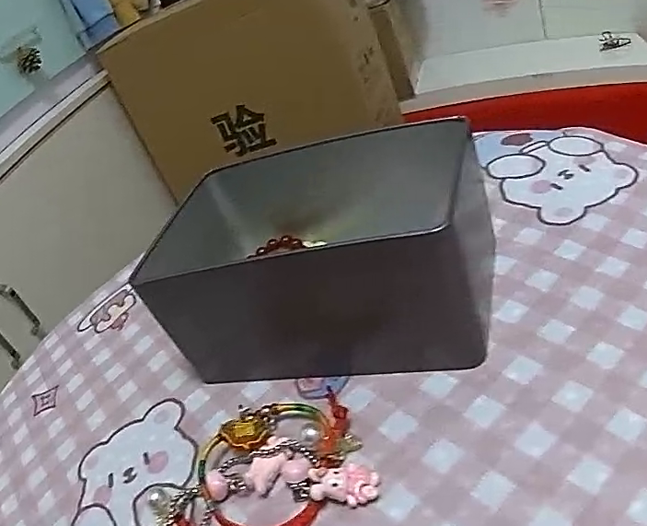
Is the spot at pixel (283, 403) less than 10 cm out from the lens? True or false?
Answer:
false
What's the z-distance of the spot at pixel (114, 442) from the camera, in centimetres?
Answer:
26.6 cm
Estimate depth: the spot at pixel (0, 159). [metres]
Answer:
0.837 m
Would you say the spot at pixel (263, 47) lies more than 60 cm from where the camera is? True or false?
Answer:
true
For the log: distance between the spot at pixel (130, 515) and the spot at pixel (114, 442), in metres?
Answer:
0.051 m
